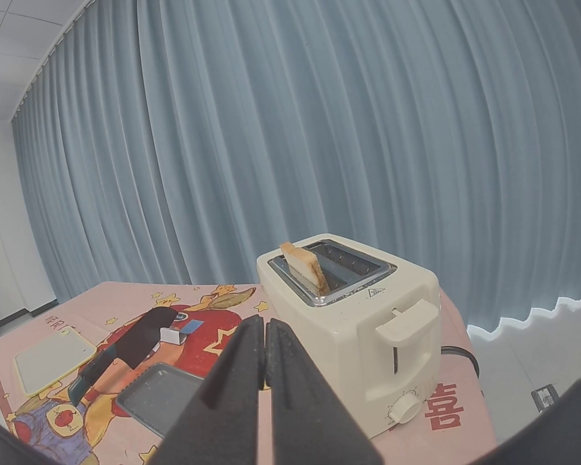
[INFO] range to point column 395, row 105 (centimeters): 80.3
[INFO] point column 209, row 47 depth (centimeters): 88.0
[INFO] point column 351, row 333 range from camera (centimeters): 16.0
[INFO] point column 159, row 262 camera range (centimeters): 134.2
